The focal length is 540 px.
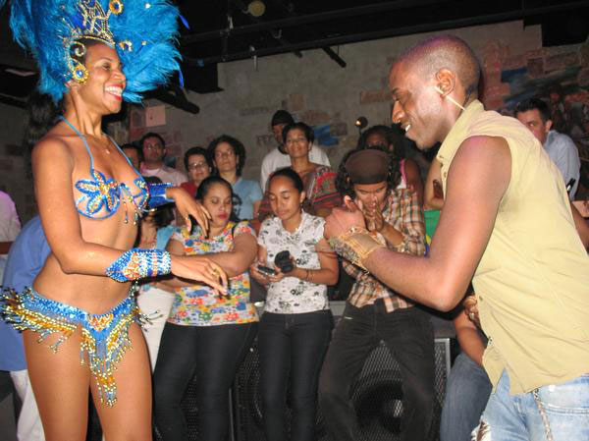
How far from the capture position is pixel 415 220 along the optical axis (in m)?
3.41

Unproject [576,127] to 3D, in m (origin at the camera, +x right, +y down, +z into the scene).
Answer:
(3.85, -1.27, 7.41)

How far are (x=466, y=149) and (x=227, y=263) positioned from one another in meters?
2.08

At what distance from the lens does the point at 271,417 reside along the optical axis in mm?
3305

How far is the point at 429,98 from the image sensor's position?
1699 mm

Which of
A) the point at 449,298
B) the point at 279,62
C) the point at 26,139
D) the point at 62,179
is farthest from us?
the point at 279,62

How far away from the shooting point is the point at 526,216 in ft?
4.73

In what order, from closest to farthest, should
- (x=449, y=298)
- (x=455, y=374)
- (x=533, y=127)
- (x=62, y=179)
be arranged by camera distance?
(x=449, y=298)
(x=62, y=179)
(x=455, y=374)
(x=533, y=127)

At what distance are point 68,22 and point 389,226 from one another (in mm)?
1929

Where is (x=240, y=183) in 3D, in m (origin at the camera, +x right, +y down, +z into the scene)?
(-0.51, -0.35, 5.07)

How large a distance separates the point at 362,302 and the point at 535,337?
188 centimetres

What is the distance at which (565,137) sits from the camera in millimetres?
4652

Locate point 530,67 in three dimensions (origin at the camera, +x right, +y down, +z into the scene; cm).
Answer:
(329, -213, 756)

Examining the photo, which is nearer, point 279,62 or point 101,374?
point 101,374

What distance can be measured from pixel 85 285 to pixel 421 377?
193cm

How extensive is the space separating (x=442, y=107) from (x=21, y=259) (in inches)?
93.8

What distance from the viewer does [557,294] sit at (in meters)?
1.43

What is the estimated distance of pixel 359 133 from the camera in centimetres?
838

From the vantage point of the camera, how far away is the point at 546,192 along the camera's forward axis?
1457 millimetres

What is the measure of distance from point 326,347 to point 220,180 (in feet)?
4.58

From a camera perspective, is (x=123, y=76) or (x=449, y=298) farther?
(x=123, y=76)

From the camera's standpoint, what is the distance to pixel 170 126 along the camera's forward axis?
9570 millimetres

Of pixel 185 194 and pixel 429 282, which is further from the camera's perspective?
pixel 185 194
